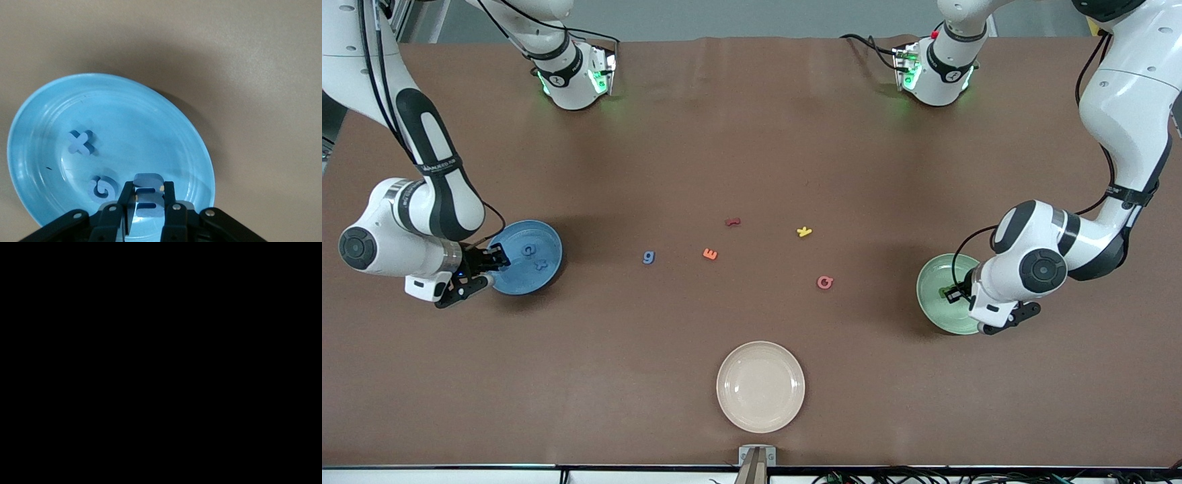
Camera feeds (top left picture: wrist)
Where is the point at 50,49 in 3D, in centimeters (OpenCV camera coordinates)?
(-10.1, -6.5, 17.5)

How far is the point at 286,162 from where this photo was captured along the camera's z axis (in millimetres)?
167

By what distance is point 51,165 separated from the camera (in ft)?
0.668

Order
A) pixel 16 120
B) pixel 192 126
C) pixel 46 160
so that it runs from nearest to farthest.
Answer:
pixel 192 126 < pixel 16 120 < pixel 46 160

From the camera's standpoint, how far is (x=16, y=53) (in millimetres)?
182

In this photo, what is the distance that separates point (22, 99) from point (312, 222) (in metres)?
0.303

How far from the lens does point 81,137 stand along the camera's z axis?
0.184 m

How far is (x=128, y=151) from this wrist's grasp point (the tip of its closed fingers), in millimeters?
44

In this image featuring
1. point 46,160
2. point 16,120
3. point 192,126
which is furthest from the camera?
point 46,160

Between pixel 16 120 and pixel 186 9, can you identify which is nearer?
pixel 186 9

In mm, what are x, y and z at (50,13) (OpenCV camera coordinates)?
(-96, -93, 166)

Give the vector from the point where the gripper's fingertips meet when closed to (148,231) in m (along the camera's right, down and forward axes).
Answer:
(-0.004, 0.056, 0.041)

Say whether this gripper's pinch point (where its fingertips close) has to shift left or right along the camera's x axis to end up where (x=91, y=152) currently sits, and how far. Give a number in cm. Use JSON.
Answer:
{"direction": "left", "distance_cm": 5.8}

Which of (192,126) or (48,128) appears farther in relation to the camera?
(48,128)

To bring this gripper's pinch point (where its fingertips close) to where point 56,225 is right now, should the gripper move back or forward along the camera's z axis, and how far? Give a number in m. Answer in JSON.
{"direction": "back", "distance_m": 0.064}

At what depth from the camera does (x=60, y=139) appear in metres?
0.194

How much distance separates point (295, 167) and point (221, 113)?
0.263 ft

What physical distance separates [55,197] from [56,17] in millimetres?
180

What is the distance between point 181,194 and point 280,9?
17.0cm

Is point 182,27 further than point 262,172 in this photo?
No

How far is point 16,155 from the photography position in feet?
0.619

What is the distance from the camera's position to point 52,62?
17.8 centimetres

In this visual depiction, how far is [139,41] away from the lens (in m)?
0.160

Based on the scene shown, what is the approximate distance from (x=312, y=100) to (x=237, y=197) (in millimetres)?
105

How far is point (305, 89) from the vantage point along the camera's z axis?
14.9cm

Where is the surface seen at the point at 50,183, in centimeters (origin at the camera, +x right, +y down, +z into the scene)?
(-12.0, 6.6, 20.8)

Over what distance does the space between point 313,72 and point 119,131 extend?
16.5cm
